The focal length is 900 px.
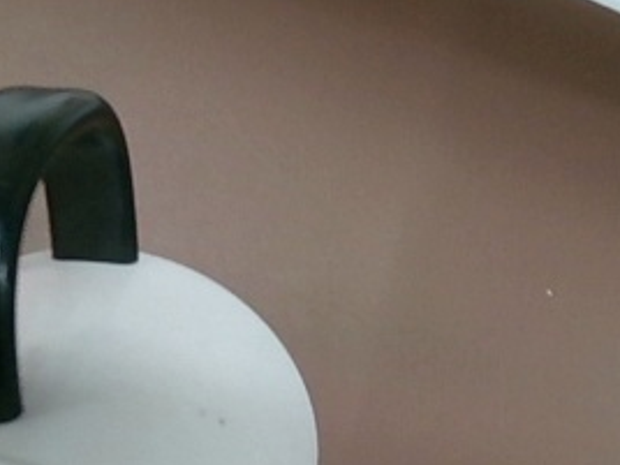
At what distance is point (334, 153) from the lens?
52.1 centimetres

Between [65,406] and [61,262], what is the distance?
4.9 centimetres

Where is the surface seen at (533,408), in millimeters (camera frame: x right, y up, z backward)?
(139, -109, -550)

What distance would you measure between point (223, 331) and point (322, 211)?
36.2 centimetres

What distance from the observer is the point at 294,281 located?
1.664 ft

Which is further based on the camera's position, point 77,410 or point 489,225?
point 489,225

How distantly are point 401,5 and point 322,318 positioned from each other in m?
0.195

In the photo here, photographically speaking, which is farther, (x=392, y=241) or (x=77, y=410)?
(x=392, y=241)

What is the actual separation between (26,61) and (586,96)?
34.5 centimetres

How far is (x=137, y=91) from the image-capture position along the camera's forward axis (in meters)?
0.488

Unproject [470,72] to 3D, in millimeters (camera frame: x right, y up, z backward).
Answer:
(100, 99, -553)

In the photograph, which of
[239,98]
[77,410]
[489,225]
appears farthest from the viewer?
[489,225]

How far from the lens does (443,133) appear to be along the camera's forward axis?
0.544 m

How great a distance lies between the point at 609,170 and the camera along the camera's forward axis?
58.0 centimetres

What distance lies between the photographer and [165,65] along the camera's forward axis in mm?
494

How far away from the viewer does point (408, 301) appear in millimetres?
529

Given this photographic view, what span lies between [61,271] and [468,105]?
428mm

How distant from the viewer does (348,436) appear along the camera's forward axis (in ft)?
1.676

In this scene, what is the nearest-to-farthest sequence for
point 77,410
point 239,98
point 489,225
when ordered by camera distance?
point 77,410
point 239,98
point 489,225

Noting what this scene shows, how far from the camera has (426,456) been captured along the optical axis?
1.723 ft

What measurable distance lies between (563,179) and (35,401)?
0.499 metres

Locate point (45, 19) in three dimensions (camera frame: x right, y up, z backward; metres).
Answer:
(-0.139, 0.112, -0.476)
